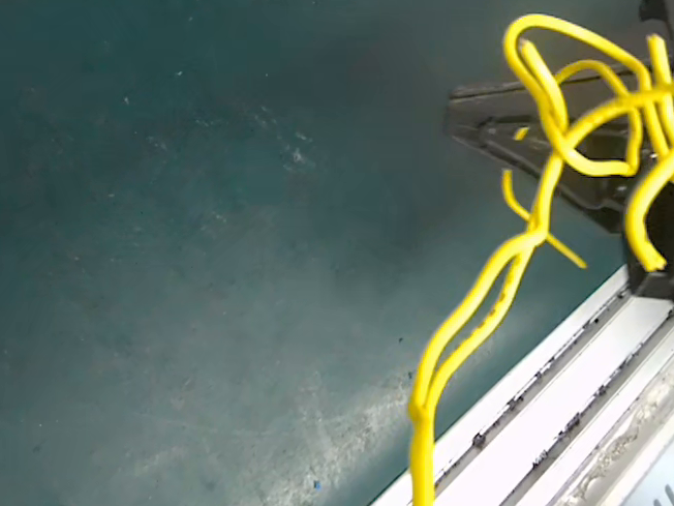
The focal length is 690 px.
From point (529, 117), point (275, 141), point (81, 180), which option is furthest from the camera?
point (275, 141)

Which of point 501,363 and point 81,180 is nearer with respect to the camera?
point 81,180

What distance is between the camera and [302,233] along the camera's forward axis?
1.080 feet

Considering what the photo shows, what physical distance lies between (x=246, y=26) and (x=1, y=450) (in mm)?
196

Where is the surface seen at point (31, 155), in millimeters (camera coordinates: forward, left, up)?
(292, 123, 38)

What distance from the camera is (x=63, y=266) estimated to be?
0.954 feet

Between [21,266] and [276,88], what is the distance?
13.2cm

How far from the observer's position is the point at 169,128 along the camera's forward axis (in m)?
0.31

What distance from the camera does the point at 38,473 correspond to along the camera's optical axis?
0.914ft

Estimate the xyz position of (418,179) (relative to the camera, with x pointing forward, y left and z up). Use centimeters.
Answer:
(35.6, -4.3, 3.7)

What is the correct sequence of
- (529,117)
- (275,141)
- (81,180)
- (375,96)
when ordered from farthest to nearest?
(375,96) → (275,141) → (81,180) → (529,117)

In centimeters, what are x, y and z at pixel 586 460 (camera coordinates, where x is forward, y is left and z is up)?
(36.5, -13.1, -10.0)

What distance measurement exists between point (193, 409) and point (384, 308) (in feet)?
0.31

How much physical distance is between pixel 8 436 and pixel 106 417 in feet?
0.11

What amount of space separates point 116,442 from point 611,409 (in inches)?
9.91

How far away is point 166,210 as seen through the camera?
0.31 m

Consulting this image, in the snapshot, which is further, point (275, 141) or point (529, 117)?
point (275, 141)

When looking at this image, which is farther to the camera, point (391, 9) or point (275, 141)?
point (391, 9)

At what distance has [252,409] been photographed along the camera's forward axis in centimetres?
31.0

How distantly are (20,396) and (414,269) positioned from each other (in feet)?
0.58

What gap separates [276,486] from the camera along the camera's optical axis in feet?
1.01

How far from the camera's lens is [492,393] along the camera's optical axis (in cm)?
35.4

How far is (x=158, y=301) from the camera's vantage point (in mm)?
302
